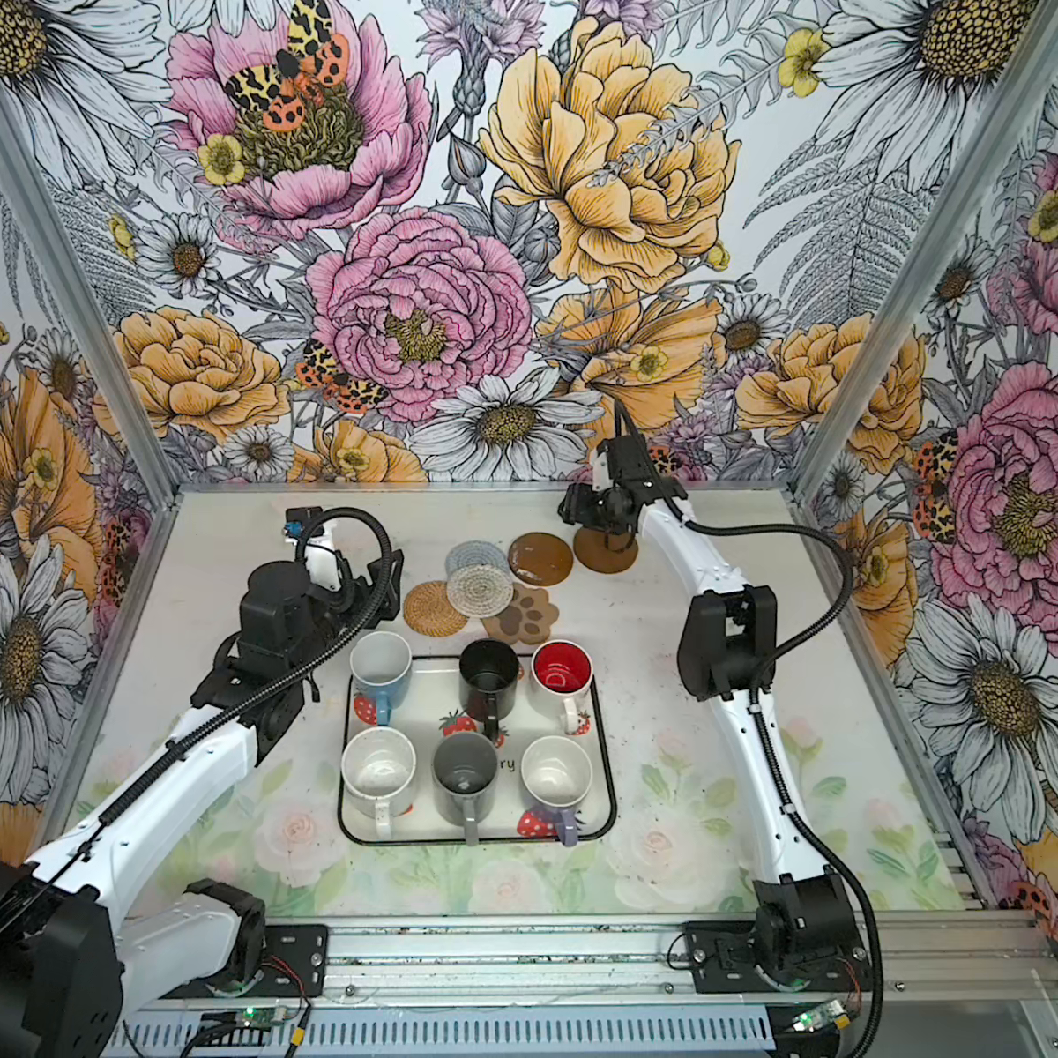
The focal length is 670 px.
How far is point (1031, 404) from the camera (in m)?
0.799
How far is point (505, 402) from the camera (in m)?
1.148
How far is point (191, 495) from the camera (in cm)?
126.0
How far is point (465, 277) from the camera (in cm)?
98.6
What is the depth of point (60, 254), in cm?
91.9
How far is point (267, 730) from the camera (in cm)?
59.2
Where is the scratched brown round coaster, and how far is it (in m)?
(540, 559), 1.146 m
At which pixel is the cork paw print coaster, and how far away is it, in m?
(529, 616), 1.060 m
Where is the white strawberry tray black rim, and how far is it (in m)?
(433, 771), 0.787 m
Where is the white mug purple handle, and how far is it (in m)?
(555, 772), 0.871 m
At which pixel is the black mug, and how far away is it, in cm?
(488, 669), 93.5 cm
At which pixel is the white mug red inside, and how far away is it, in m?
(560, 672), 0.965 m
